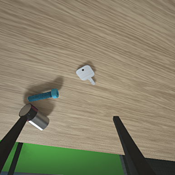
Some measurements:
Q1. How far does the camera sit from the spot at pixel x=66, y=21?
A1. approx. 15.6 centimetres

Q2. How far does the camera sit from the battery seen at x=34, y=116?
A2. approx. 24.4 centimetres

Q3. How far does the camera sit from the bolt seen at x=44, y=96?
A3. approx. 22.5 centimetres

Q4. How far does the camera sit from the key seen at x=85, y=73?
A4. approx. 21.0 centimetres

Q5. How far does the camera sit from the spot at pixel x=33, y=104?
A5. approx. 25.7 centimetres

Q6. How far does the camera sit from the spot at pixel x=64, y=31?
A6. approx. 16.4 centimetres

